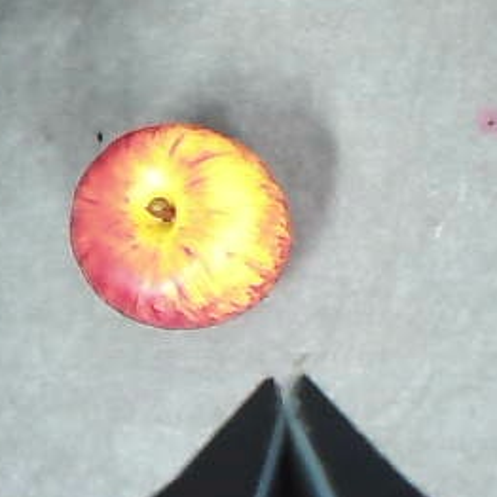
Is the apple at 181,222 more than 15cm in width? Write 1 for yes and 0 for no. 0
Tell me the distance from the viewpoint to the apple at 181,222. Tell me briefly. In camera coordinates, the apple at 181,222 has a depth of 28.6cm.
